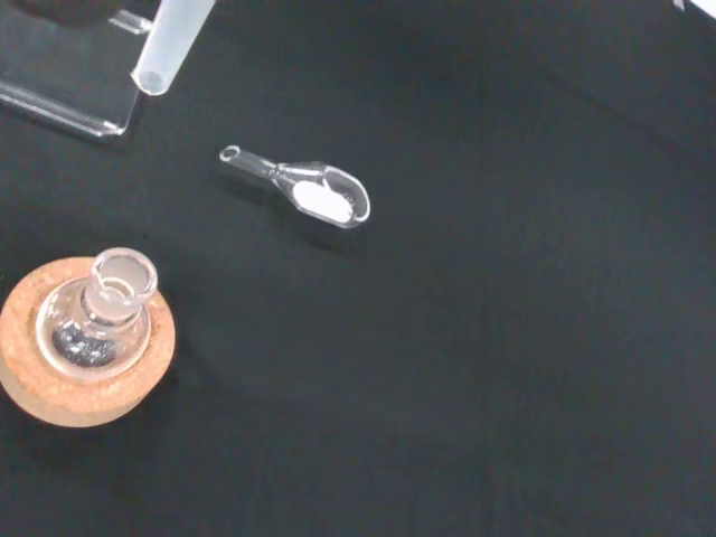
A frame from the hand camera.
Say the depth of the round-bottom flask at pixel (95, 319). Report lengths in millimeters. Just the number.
298
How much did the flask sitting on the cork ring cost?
The photo can't tell me its price.
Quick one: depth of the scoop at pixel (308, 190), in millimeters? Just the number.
455
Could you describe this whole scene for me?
This is a view from above of a dark, mostly empty surface with a few pieces of lab glassware on the left and in the middle. A round flask rests on a cork ring at the lower left, and a small glass scoop with white material in it lies above and to the right of it. Near the upper-left corner, a translucent tapered piece sits by a clear, flat object that is only partly in view.
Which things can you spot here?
There's a clear glass flask on a cork ring, a small glass scoop holding something white, a translucent plastic tube-like piece and part of a clear, flat item with raised edges, all on a black surface.
